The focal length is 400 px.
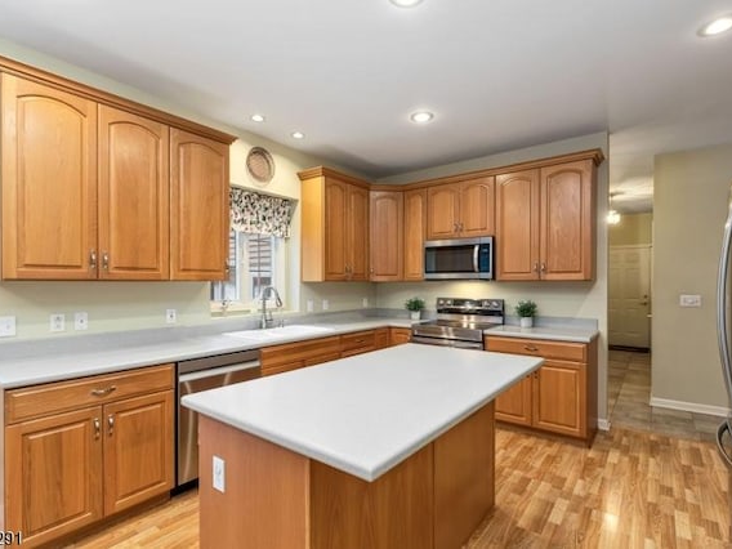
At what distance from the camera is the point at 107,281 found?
250 cm

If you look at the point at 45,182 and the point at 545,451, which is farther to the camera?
the point at 545,451

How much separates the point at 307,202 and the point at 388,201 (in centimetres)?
97

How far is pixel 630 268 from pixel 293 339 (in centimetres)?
683

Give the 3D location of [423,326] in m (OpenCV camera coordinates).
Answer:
(0.56, 0.51, 3.89)

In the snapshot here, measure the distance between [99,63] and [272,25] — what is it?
1202 mm

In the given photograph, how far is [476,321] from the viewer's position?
412 cm

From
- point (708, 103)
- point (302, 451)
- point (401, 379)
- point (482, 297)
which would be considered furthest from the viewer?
point (482, 297)

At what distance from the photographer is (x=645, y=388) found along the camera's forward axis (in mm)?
4760

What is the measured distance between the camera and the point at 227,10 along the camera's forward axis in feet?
6.31

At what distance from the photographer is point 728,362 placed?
1687mm

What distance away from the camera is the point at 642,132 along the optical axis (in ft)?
11.4

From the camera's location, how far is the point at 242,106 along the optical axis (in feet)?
9.77

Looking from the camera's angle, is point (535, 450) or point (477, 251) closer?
point (535, 450)

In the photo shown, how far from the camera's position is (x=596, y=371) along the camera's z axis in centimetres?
342

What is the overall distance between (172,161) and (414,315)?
9.73 feet

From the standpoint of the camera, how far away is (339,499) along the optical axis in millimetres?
1265

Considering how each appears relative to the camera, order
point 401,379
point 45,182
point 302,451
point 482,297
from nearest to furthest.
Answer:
point 302,451
point 401,379
point 45,182
point 482,297

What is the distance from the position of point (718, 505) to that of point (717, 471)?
553 mm

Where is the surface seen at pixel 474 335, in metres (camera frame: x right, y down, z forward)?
(0.98, 0.55, 3.55)

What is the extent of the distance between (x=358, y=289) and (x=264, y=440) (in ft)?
11.7

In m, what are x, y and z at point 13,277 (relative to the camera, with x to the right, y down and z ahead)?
(-1.78, 0.02, 2.00)

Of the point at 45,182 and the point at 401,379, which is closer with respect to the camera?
the point at 401,379
